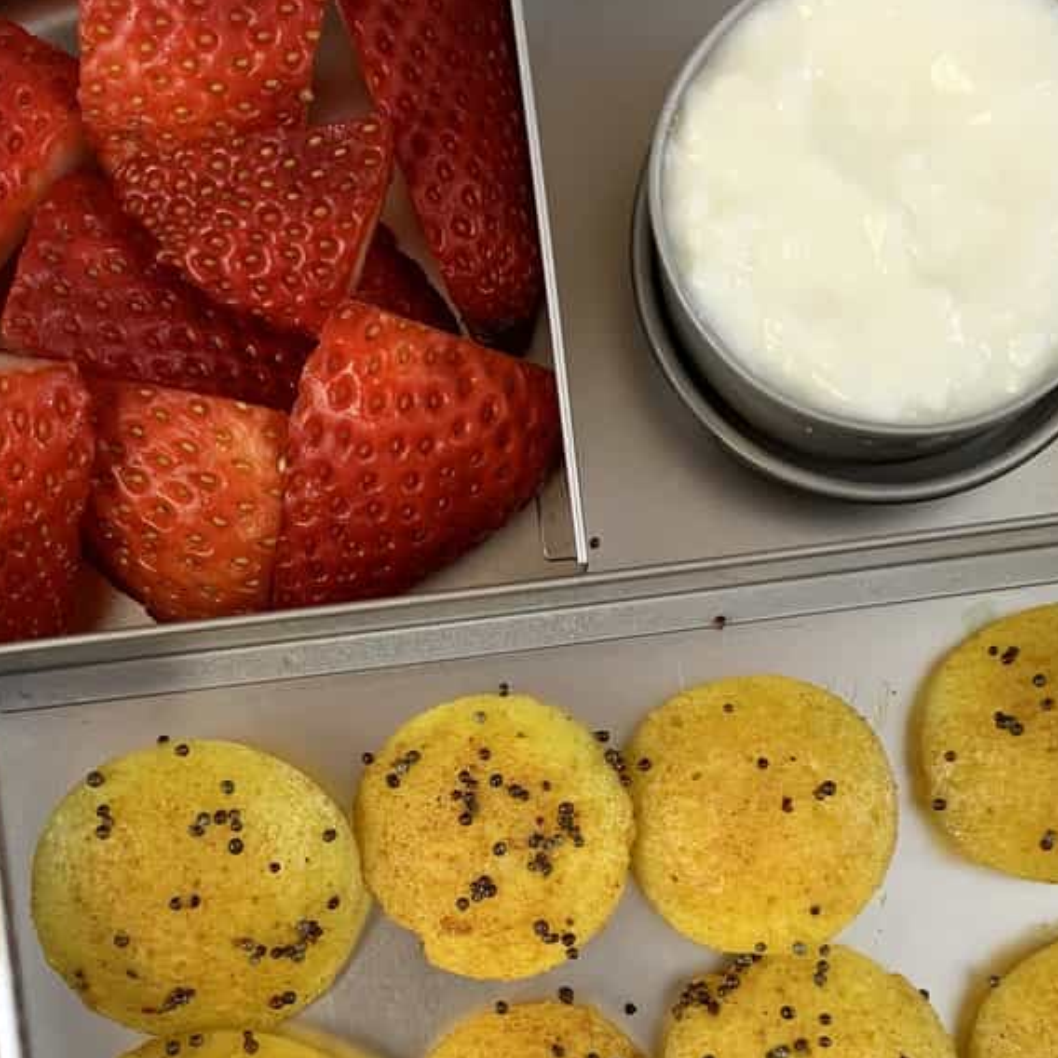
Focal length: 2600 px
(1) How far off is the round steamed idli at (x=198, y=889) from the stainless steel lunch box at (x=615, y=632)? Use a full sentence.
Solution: The vector from the stainless steel lunch box at (x=615, y=632) to the round steamed idli at (x=198, y=889) has a length of 5.2 centimetres.
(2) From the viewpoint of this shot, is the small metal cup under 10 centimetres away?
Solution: No.
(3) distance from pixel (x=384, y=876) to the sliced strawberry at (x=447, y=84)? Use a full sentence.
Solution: The distance of pixel (x=384, y=876) from the sliced strawberry at (x=447, y=84) is about 8.1 centimetres.
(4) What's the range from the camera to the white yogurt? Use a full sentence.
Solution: The white yogurt lies at roughly 24.5 centimetres from the camera.
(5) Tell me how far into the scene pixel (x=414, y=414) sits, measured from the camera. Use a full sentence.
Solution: The camera is separated from pixel (x=414, y=414) by 25.3 centimetres.
